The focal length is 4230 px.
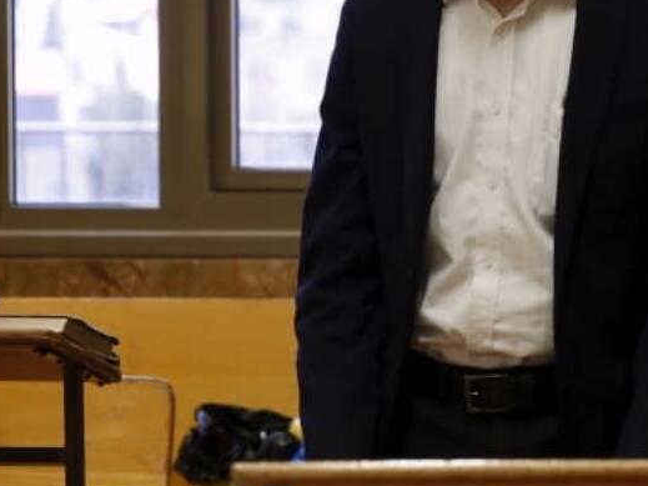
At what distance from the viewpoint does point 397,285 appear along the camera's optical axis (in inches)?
181

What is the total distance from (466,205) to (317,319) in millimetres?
214

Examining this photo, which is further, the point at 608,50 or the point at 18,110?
the point at 18,110

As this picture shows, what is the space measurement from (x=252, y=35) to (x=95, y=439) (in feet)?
10.8

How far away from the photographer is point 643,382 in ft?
14.6

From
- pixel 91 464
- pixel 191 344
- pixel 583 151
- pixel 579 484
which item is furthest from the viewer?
pixel 191 344

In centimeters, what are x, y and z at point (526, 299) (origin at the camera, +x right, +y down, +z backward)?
(22, 6, -454)

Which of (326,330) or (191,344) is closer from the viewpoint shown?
(326,330)

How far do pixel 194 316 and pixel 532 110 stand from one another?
3.98 meters

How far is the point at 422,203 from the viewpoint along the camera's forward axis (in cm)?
461

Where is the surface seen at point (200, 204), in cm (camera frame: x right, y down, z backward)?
(-29, -9, -1003)

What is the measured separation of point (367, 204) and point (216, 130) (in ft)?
17.4

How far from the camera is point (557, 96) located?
4658 millimetres

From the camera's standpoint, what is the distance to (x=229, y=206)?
10.0 m

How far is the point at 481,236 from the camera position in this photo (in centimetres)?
459

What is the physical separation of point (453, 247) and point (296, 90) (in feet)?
18.1

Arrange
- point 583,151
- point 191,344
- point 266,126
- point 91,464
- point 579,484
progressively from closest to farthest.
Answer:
point 579,484 → point 583,151 → point 91,464 → point 191,344 → point 266,126

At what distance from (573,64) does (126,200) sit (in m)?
5.60

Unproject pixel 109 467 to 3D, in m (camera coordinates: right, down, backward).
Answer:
(-0.35, 0.36, -6.84)

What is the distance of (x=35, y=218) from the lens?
10.1 meters

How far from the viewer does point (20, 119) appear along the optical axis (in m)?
10.2

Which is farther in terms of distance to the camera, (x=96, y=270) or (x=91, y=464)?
(x=96, y=270)

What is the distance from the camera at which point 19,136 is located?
10.2 meters
